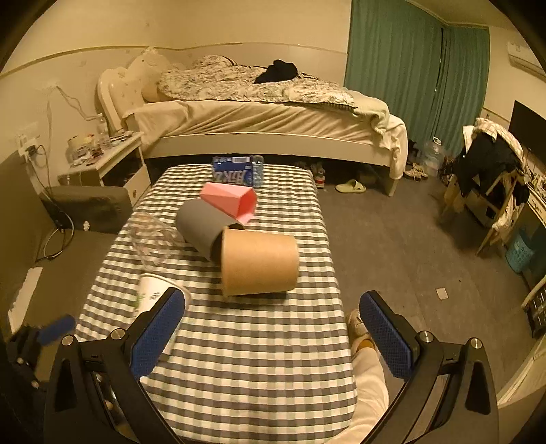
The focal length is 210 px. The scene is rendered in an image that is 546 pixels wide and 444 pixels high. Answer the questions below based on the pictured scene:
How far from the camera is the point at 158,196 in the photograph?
0.43 metres

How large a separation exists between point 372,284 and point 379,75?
110.98 inches

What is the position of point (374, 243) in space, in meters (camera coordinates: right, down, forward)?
(0.590, 0.079, 1.122)

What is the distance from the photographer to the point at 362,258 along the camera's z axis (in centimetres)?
103.3

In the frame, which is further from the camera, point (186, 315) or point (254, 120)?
point (254, 120)

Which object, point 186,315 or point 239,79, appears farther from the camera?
point 239,79

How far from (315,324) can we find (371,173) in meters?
1.68

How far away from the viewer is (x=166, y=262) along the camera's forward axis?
0.31 meters

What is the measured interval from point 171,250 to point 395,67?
3.39m

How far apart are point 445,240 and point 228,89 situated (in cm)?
186.6

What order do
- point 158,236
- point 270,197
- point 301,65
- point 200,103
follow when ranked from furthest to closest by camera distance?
point 301,65
point 200,103
point 270,197
point 158,236

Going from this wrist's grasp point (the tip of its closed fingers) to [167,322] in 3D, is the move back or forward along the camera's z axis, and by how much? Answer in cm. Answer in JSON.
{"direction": "back", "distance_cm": 4.3}

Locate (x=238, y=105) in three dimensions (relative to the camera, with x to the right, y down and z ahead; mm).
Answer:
(-207, -742, 1095)

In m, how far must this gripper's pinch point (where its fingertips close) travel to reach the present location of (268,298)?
0.16

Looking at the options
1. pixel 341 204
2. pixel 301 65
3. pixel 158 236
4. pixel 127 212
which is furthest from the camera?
pixel 301 65

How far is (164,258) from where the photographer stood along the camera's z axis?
0.31 metres

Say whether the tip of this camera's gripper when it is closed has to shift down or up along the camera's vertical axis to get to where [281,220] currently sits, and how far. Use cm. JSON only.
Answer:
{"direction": "up", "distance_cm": 5.4}

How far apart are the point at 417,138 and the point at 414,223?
2348 mm

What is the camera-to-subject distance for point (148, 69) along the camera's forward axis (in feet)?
3.95

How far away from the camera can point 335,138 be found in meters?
1.21

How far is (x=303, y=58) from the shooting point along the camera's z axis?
1.96 m

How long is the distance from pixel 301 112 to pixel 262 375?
50.38 inches

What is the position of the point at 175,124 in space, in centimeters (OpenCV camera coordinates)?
(-62.2, -66.9, 112.2)

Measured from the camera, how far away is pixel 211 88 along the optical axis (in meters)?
1.20

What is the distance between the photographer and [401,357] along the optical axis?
0.201 ft

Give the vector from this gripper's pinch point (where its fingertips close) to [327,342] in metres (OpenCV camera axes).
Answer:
(0.068, 0.106, 0.103)

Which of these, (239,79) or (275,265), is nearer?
(275,265)
